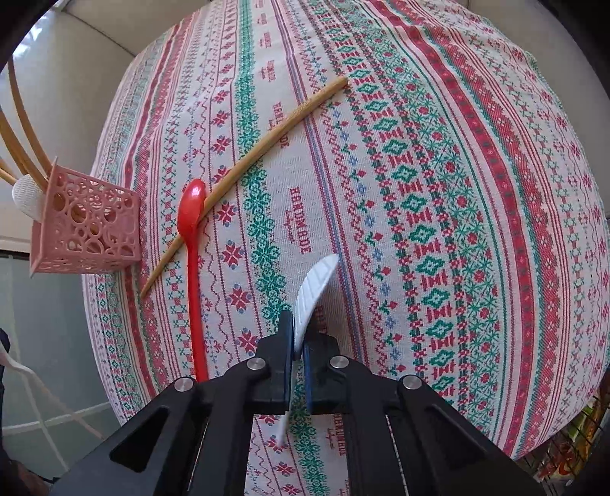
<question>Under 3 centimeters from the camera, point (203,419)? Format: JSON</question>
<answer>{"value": false}</answer>
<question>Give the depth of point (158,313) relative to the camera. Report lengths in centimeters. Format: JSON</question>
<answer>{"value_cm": 16.8}</answer>
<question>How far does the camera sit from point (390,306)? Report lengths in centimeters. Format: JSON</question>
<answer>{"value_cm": 12.0}</answer>
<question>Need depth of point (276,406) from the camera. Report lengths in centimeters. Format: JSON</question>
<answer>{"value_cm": 6.7}</answer>
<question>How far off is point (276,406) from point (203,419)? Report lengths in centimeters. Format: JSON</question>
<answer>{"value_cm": 2.7}</answer>
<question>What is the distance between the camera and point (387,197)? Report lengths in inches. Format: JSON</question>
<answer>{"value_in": 4.8}</answer>
